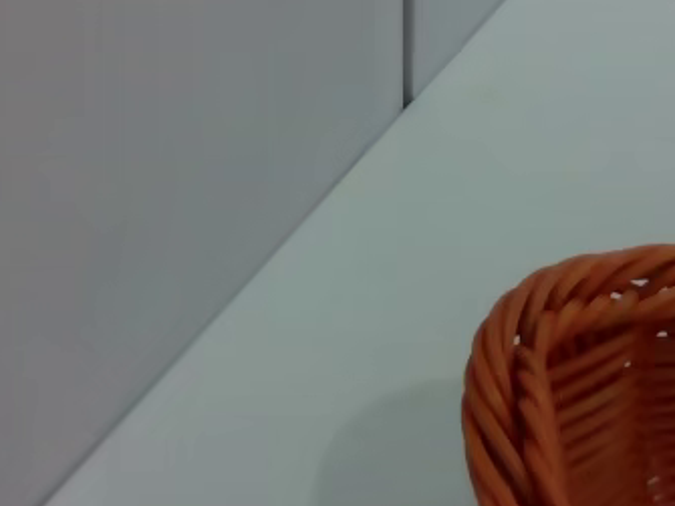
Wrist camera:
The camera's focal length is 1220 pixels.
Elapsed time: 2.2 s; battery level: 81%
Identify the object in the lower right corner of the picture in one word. Basket
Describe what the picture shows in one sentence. Part of a reddish-brown woven basket sits on a plain pale surface beside flat grey panels.
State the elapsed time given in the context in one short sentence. The elapsed time is 2.2 s.
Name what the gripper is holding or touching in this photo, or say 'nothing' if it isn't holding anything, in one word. Nothing
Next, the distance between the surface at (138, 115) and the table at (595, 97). 203 mm
